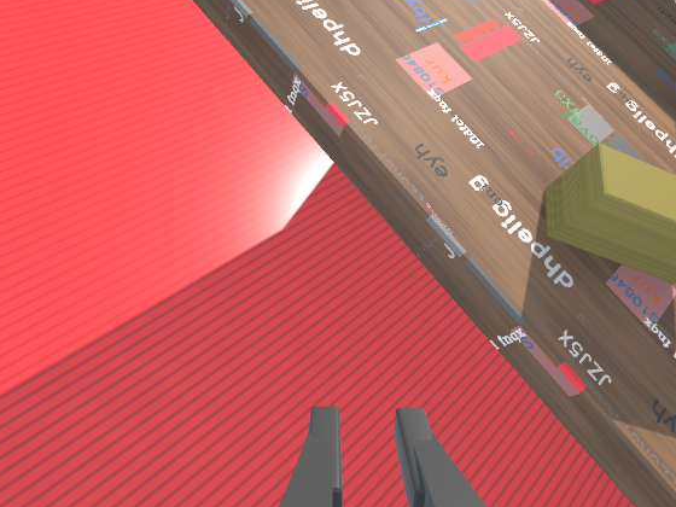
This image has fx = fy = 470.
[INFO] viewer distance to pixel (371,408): 948 mm.
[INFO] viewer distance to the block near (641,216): 242 mm.
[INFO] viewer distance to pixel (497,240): 257 mm.
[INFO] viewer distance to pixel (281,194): 1124 mm.
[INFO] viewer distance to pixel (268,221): 1078 mm.
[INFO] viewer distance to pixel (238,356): 914 mm.
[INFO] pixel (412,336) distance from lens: 1055 mm.
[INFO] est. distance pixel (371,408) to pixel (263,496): 264 mm.
